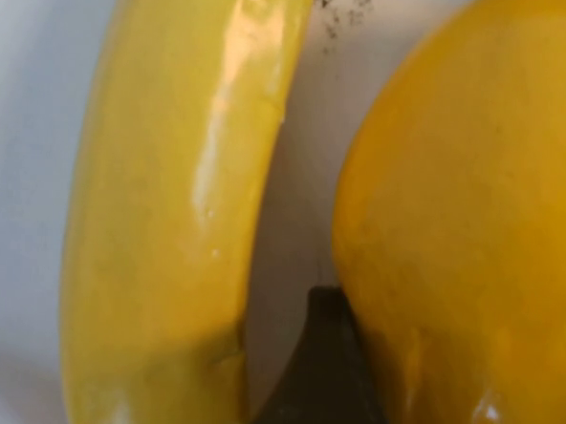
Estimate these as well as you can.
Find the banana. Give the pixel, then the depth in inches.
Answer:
(178, 206), 4.0 inches
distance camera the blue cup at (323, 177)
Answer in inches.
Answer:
Not in this picture.
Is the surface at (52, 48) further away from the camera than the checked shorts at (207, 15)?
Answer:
Not in this picture.
